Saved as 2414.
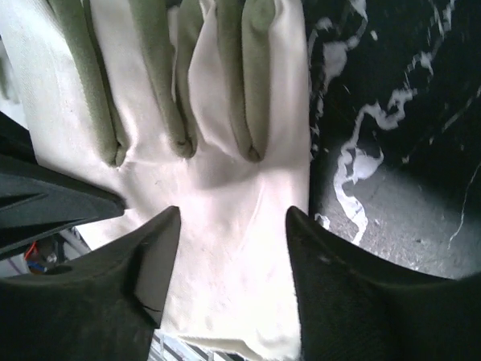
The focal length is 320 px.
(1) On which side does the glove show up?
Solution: Left
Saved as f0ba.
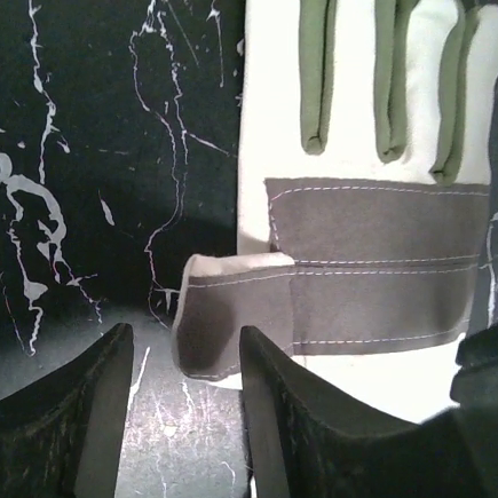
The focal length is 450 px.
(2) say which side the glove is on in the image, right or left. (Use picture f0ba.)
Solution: Right
